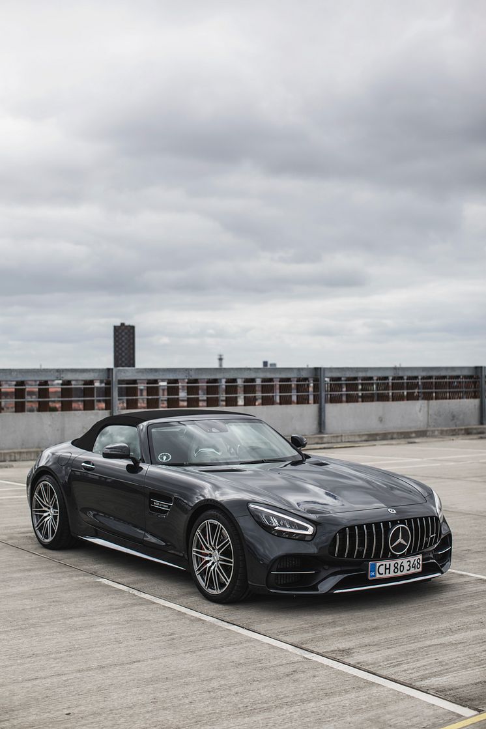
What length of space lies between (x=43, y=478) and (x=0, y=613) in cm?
260

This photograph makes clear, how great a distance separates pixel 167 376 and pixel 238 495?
15661 mm

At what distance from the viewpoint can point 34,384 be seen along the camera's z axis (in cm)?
2009

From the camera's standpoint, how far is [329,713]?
423 cm

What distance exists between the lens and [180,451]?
24.3 ft

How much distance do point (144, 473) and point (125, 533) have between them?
21.2 inches

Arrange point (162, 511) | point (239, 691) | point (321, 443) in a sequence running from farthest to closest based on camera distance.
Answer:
point (321, 443) → point (162, 511) → point (239, 691)

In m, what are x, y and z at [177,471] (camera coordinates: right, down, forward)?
(-0.50, 0.82, 7.03)

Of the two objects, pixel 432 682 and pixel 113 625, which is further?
pixel 113 625

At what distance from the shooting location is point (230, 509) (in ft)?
20.4

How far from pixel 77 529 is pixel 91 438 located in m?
0.85

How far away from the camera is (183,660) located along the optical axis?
5.07 meters

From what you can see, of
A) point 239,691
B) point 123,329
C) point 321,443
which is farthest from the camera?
point 123,329

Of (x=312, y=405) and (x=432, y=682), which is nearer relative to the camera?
(x=432, y=682)

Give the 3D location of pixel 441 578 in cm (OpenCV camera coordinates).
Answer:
(154, 167, 712)

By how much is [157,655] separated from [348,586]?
4.96 feet

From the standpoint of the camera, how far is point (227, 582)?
6238 millimetres

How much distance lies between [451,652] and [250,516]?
5.27ft

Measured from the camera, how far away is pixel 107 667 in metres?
4.97

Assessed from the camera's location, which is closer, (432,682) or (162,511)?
(432,682)

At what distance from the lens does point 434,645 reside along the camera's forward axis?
5301mm

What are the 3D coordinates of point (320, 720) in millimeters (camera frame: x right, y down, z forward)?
(353, 1614, 4160)

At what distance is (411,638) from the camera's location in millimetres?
5465
